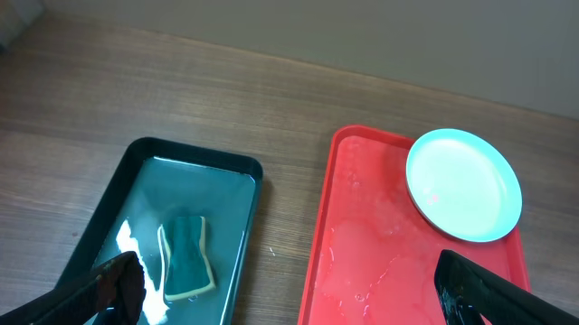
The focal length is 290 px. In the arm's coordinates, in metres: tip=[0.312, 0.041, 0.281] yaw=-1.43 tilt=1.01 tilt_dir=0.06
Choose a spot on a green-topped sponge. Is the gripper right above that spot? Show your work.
Green-topped sponge: pixel (190, 281)
Where the gripper would land: (258, 319)
Error right in the image ≈ -0.079 m
Error up in the image ≈ 0.035 m
Image right, in the arm's axes = (cos(yaw), sin(yaw)) = (cos(-1.43), sin(-1.43)) = (0.140, -0.990)
Image up, in the arm's axes = (-sin(yaw), cos(yaw)) = (0.990, 0.140)
Move = error right * image right + error up * image up = -0.079 * (0.140, -0.990) + 0.035 * (0.990, 0.140) = (0.024, 0.083) m
New position = tip + move = (0.312, 0.041) + (0.024, 0.083) = (0.336, 0.124) m
Distance to move = sqrt(0.024^2 + 0.083^2) = 0.086 m
Lined up (within 0.02 m)? 0.086 >= 0.02, so no
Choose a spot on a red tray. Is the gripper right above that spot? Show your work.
Red tray: pixel (378, 245)
Where the gripper would land: (258, 319)
Error right in the image ≈ 0.161 m
Error up in the image ≈ 0.093 m
Image right, in the arm's axes = (cos(yaw), sin(yaw)) = (cos(-1.43), sin(-1.43)) = (0.140, -0.990)
Image up, in the arm's axes = (-sin(yaw), cos(yaw)) = (0.990, 0.140)
Move = error right * image right + error up * image up = 0.161 * (0.140, -0.990) + 0.093 * (0.990, 0.140) = (0.115, -0.146) m
New position = tip + move = (0.312, 0.041) + (0.115, -0.146) = (0.427, -0.105) m
Distance to move = sqrt(0.115^2 + (-0.146)^2) = 0.186 m
Lined up (within 0.02 m)? 0.186 >= 0.02, so no
